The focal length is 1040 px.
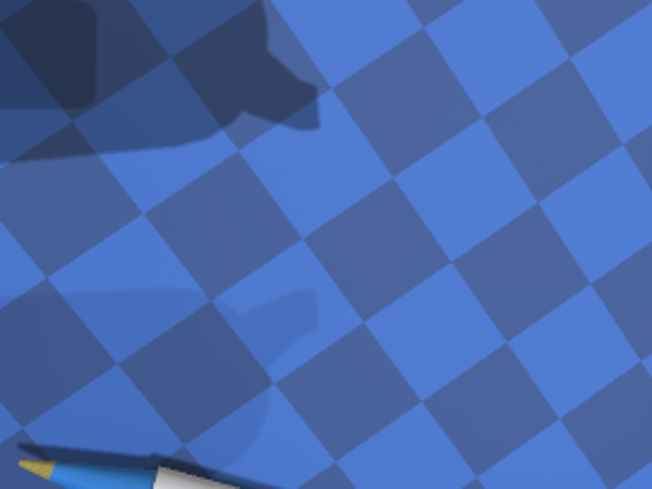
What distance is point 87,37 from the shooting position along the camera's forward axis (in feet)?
1.038

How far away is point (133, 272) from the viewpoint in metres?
0.335

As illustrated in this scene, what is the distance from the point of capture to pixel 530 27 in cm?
32.0

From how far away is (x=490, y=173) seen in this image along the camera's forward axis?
0.332m

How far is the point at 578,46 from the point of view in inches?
12.68

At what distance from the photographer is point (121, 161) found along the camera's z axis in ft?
1.069
